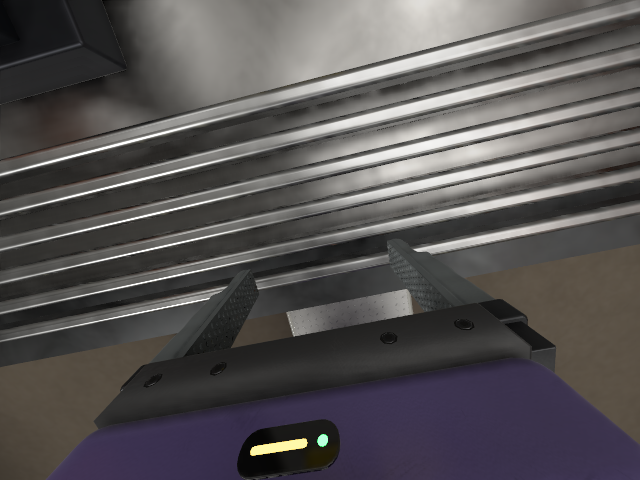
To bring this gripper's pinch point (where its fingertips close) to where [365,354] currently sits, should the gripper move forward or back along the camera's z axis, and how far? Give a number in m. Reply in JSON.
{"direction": "back", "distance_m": 0.125}

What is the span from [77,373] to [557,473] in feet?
6.511

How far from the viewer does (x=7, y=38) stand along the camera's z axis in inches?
5.98

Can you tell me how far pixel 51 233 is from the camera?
19.7cm

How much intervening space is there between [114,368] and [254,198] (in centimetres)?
166.2

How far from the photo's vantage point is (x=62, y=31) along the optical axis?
0.512 feet

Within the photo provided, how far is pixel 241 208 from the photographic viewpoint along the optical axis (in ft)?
0.747

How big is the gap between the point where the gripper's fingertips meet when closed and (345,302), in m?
0.775

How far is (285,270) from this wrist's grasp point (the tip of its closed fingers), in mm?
43

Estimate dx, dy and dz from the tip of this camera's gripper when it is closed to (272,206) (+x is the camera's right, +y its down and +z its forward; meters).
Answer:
(-0.048, -0.057, 0.043)

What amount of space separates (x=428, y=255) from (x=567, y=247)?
0.721ft

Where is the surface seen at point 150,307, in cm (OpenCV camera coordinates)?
(-16.2, 6.4, 21.5)

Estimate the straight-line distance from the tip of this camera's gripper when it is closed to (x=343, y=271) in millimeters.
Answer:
29

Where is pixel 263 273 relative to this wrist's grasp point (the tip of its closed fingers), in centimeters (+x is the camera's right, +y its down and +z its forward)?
(-5.5, 0.9, 3.2)

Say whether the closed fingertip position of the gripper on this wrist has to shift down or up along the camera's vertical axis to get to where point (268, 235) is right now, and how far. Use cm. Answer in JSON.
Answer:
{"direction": "up", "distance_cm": 2.8}

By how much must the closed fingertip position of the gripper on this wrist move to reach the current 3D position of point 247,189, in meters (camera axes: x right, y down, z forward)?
(-0.060, -0.065, 0.001)

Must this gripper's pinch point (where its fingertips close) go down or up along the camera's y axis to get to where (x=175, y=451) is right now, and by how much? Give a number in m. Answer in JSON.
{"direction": "down", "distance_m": 0.020}

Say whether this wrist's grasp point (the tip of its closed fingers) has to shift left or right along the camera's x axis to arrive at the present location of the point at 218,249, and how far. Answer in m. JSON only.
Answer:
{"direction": "left", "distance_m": 0.108}

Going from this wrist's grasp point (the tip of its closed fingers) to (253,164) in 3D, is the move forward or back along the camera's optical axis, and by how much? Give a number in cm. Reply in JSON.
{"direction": "forward", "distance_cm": 3.2}

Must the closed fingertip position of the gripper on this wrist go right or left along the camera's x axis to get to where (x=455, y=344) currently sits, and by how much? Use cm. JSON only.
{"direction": "right", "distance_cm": 3.3}
